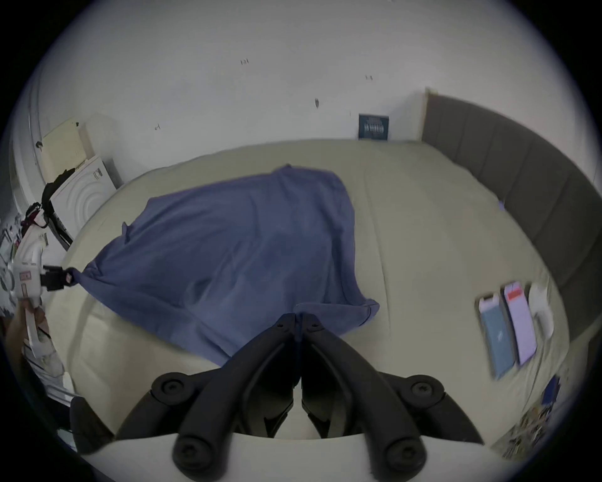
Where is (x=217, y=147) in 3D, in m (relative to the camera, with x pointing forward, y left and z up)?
(0.863, 0.482, 0.540)

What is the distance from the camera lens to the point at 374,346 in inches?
6.97

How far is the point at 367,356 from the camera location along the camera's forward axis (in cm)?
17.0

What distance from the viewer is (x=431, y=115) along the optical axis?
0.57 metres

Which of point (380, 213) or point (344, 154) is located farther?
point (344, 154)

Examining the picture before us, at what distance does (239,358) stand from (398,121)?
3.761ft

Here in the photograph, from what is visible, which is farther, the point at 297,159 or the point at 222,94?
the point at 222,94

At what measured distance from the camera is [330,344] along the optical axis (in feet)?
0.24

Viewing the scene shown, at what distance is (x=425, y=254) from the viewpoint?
0.26 meters

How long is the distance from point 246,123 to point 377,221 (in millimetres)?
867

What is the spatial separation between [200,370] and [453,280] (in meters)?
0.39

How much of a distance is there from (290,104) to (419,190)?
75.2 centimetres

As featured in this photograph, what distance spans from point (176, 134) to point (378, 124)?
1.18m

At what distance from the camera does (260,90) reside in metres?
0.67

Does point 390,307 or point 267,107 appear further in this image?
point 267,107

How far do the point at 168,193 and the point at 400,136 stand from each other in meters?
1.17

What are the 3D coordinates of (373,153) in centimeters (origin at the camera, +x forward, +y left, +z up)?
(56.3, -26.4, 31.9)

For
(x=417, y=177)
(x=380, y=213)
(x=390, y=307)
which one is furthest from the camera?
(x=417, y=177)

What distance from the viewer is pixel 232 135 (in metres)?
0.82

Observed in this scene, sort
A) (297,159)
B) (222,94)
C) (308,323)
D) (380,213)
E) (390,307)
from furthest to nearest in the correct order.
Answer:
1. (222,94)
2. (297,159)
3. (380,213)
4. (390,307)
5. (308,323)

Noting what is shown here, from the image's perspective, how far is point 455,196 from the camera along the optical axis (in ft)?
1.17

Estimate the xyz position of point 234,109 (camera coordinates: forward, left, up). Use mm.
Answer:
(728, 347, 689)

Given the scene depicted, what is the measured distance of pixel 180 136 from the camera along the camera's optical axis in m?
0.79
